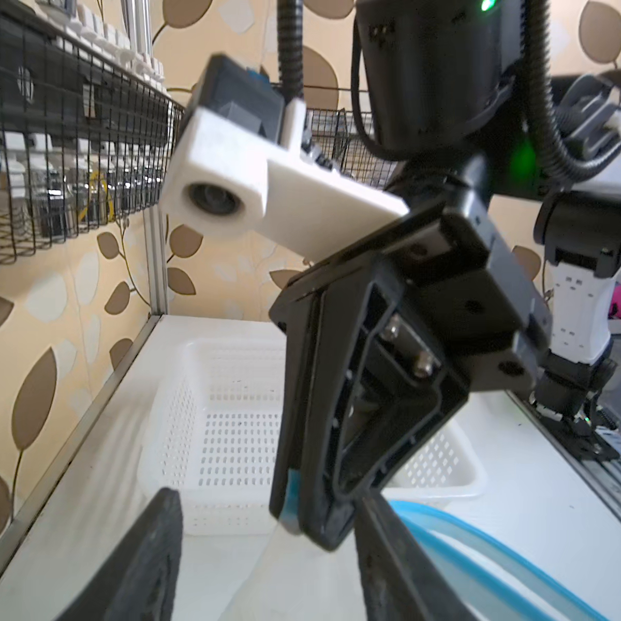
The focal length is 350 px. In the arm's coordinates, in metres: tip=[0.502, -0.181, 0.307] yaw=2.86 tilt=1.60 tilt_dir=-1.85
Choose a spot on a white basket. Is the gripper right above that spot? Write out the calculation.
White basket: pixel (210, 441)
Going straight down, the gripper lands: below the picture
Offset right in the picture ≈ -0.079 m
Offset up in the picture ≈ 0.309 m
Picture right, in the arm's axes = (cos(yaw), sin(yaw)) = (cos(2.86), sin(2.86)) = (-0.961, 0.278)
Picture up, in the arm's axes = (-sin(yaw), cos(yaw)) = (-0.278, -0.961)
Move = offset right * picture right + offset up * picture up = -0.079 * (-0.961, 0.278) + 0.309 * (-0.278, -0.961) = (-0.010, -0.319) m
Target = tip + move = (0.502, -0.181) + (-0.010, -0.319) = (0.492, -0.500) m
Distance to move = sqrt((-0.010)^2 + (-0.319)^2) = 0.319 m
Lined up (within 0.02 m)? 0.319 >= 0.02, so no
